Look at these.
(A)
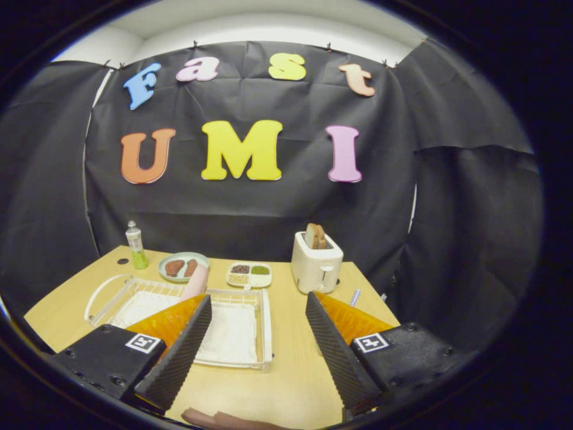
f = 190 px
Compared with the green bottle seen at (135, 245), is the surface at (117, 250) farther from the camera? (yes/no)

yes

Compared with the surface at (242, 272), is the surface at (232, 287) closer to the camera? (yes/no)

yes

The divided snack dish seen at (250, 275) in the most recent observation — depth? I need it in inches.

25.2 inches

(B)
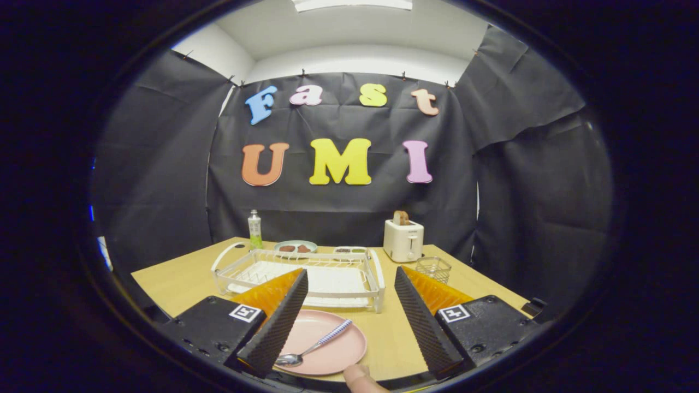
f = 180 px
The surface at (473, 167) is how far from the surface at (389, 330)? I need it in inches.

45.3 inches

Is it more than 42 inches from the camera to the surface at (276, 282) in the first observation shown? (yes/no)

no

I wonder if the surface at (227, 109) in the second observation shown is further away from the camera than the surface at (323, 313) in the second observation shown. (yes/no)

yes

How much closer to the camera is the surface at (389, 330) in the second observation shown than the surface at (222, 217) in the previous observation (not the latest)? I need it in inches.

21.5 inches

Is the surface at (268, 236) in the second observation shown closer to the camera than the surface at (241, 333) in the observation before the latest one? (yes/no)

no

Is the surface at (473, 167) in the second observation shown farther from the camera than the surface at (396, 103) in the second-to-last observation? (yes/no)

yes

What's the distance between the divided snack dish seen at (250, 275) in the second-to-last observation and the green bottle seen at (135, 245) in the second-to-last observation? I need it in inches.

17.7 inches

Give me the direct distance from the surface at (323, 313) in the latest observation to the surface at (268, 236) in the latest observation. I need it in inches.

29.9 inches

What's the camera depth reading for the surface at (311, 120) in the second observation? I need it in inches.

37.9 inches

